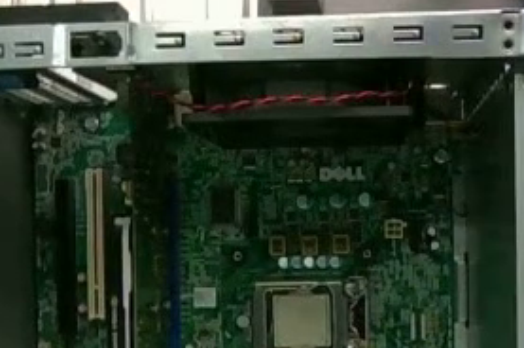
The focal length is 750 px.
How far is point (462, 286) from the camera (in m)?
0.44
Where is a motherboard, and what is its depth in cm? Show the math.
Pixel: (210, 275)
Edge pixels: (39, 315), (455, 309)
Span in pixels = √((455 - 39)² + (315 - 309)²) = 416 px
Actual span ≈ 24.3 cm
Depth = focal length · actual span / span in pixels = 750 · 24.3 / 416 = 43.8 cm
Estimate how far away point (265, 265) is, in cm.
43.3
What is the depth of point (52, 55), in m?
0.28
